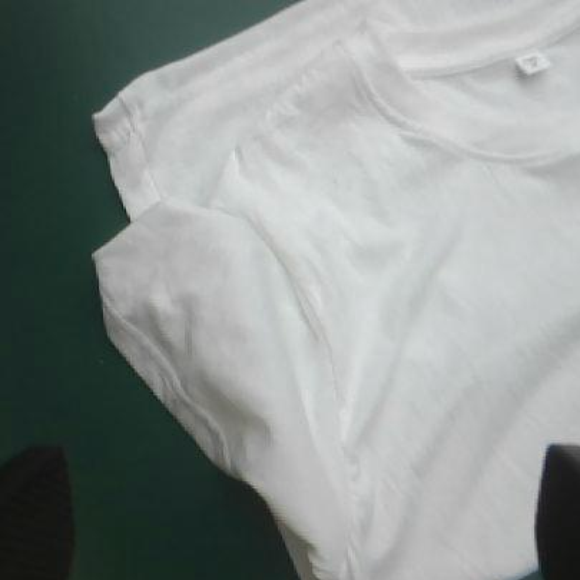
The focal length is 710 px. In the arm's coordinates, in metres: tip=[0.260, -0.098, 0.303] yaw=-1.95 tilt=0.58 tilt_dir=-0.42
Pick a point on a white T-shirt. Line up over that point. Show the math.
White T-shirt: at (460, 264)
Going straight down, the gripper lands at: (299, 475)
Offset right in the image ≈ 0.085 m
Offset up in the image ≈ 0.102 m
Image right, in the arm's axes = (cos(yaw), sin(yaw)) = (cos(-1.95), sin(-1.95)) = (-0.370, -0.929)
Image up, in the arm's axes = (-sin(yaw), cos(yaw)) = (0.929, -0.370)
Move = offset right * image right + offset up * image up = 0.085 * (-0.370, -0.929) + 0.102 * (0.929, -0.370) = (0.063, -0.117) m
New position = tip + move = (0.260, -0.098) + (0.063, -0.117) = (0.323, -0.215) m
Distance to move = sqrt(0.063^2 + (-0.117)^2) = 0.133 m
Already lined up (within 0.02 m)? 0.133 >= 0.02, so no
